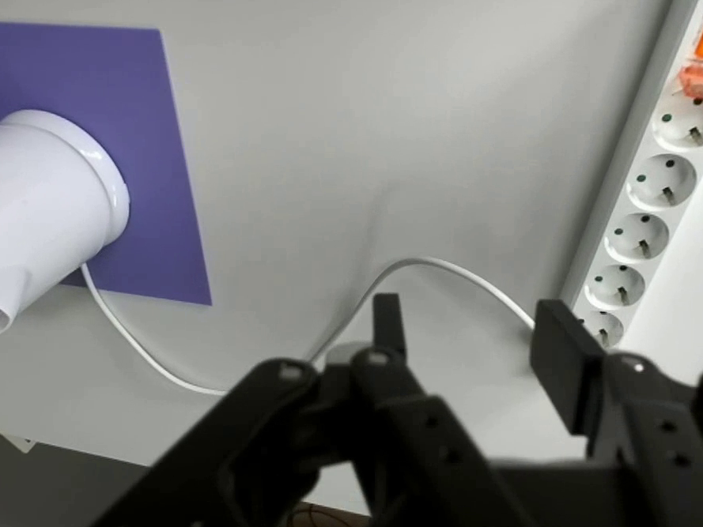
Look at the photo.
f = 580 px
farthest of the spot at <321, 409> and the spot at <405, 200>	The spot at <405, 200>.
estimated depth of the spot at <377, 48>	0.403 m.
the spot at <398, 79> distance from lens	0.411 m.
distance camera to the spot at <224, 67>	0.441 m.
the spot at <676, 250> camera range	0.431 m.
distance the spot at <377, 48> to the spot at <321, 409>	0.339 m.
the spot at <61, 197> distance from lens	0.467 m.
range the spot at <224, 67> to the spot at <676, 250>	0.367 m.
